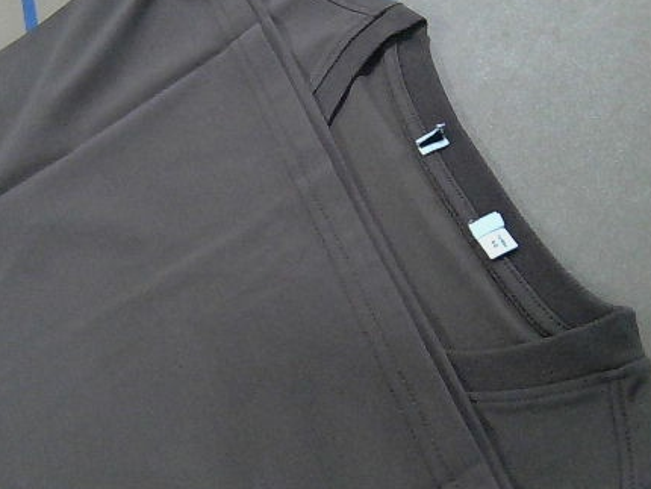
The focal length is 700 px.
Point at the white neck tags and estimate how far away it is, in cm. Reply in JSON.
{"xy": [489, 233], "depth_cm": 28.9}
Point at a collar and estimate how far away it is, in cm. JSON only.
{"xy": [542, 306], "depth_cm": 27.1}
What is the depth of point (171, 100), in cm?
38.8
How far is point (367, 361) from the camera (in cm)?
29.3
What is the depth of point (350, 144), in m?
0.33
